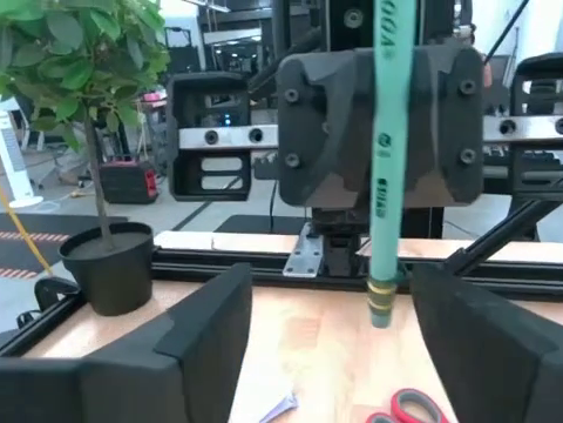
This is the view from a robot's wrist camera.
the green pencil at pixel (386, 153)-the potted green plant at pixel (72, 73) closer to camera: green pencil
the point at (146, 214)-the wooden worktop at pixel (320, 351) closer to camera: wooden worktop at pixel (320, 351)
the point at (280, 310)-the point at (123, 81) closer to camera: point at (123, 81)
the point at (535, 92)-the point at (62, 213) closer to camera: point at (535, 92)
